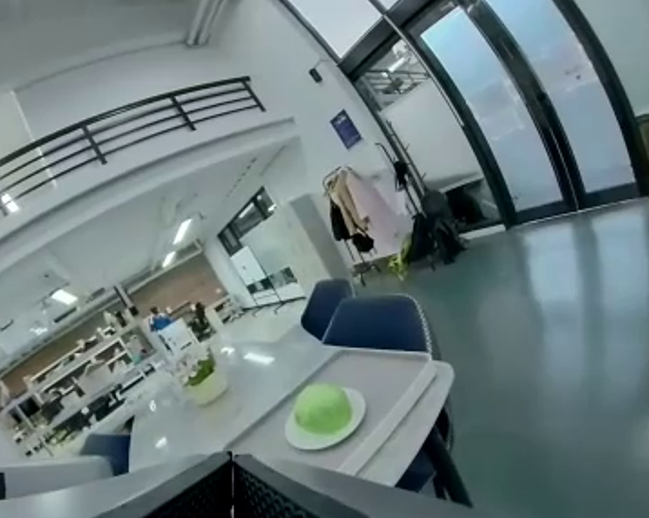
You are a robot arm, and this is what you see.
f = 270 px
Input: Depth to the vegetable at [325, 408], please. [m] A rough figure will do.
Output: approx. 0.4 m
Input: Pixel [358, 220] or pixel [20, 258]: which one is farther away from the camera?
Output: pixel [358, 220]
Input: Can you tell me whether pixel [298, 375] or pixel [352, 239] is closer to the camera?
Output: pixel [298, 375]
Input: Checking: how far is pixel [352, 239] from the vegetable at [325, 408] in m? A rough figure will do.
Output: approx. 3.6 m
